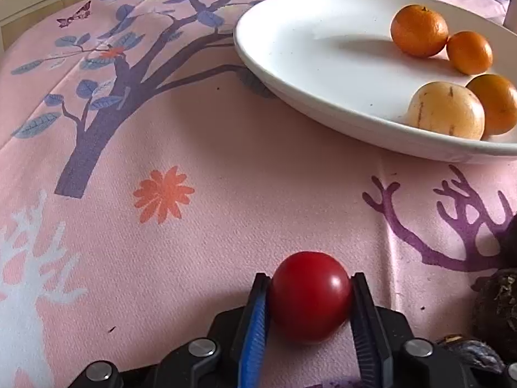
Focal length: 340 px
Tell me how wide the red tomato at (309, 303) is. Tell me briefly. Somewhere near 27 mm.
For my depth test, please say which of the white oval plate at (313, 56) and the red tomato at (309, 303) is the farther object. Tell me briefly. Looks like the white oval plate.
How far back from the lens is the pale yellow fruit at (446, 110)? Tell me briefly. Looks like 146 mm.
